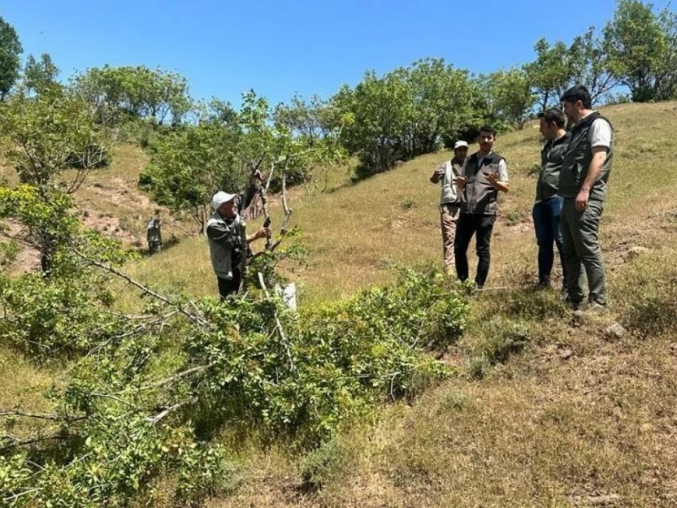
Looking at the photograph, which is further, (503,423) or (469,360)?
(469,360)

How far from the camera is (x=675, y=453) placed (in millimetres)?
2955

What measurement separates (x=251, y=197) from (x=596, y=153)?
11.5ft

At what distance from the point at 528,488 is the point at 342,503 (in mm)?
1163

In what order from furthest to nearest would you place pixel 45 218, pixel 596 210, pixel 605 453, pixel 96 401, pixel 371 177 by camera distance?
pixel 371 177 → pixel 45 218 → pixel 596 210 → pixel 96 401 → pixel 605 453

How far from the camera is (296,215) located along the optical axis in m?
17.4

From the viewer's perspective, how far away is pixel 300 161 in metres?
6.11

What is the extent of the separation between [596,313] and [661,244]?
3165 mm

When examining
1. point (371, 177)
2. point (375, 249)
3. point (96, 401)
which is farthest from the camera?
point (371, 177)

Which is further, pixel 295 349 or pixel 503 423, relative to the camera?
pixel 295 349

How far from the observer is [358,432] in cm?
398

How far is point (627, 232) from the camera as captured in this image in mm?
8084

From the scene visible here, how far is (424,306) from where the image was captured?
209 inches

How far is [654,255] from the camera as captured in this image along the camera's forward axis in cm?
612

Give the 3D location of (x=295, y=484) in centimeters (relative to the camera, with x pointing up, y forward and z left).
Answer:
(-161, 363, 30)

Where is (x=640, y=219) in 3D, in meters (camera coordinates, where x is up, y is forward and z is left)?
(0.65, 9.29, -5.68)

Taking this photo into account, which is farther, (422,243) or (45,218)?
(422,243)

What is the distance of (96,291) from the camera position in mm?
6857

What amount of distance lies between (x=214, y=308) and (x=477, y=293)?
3.27m

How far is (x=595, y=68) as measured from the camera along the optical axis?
37.7 metres

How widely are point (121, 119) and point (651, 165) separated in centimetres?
2120

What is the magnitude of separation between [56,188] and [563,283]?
10.5 meters

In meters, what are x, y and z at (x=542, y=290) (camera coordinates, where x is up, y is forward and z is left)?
(-0.42, 5.75, -2.35)
